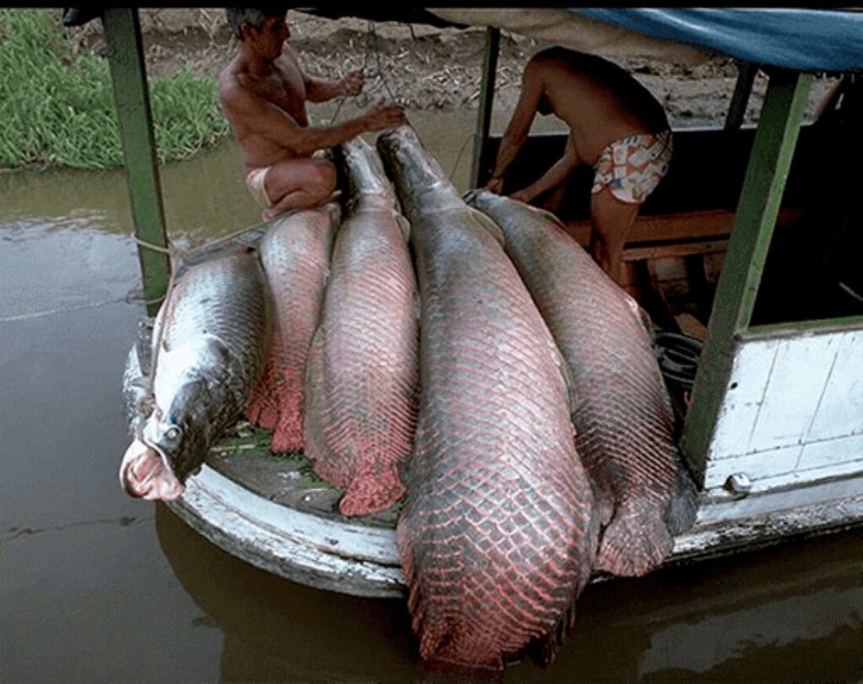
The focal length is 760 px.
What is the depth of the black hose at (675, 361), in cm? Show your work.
Opposite edges: (678, 333), (679, 386)
Physical span ≈ 28.5 cm
Apparent span = √((679 - 678)² + (386 - 333)²) = 53 px
Depth = focal length × physical span / apparent span = 760 × 28.5 / 53 = 408.7 cm
